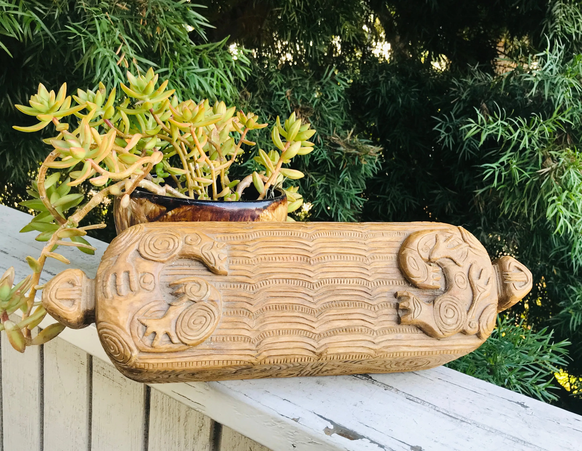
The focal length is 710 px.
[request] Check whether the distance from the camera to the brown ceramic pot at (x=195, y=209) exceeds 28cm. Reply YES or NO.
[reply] YES.
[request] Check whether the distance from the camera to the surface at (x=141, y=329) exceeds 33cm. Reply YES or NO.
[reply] YES.
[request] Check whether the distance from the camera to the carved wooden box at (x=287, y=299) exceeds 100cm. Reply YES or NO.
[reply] NO.
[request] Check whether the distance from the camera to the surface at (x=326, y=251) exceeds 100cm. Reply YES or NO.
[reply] NO.
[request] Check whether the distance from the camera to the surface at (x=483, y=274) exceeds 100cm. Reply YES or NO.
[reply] NO.
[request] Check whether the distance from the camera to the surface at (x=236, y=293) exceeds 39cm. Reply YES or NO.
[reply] YES.
